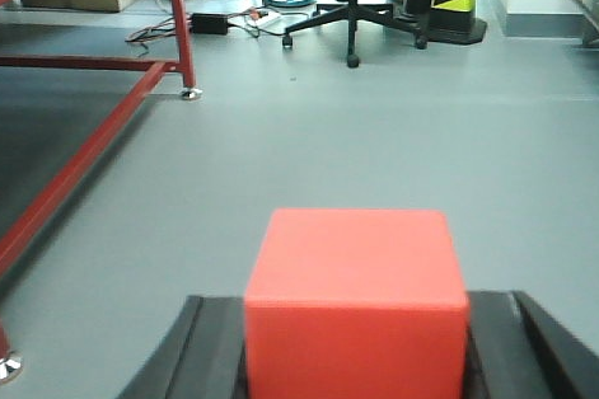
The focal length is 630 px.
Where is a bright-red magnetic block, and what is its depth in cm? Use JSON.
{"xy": [355, 300], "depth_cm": 10.0}
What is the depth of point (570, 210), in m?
1.811
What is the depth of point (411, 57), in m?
2.855
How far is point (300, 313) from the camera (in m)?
0.098
